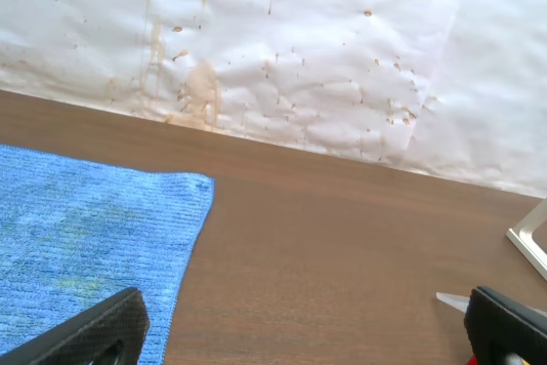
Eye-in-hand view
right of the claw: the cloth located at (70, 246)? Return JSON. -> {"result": false}
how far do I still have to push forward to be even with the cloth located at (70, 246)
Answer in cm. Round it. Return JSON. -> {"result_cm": 17}
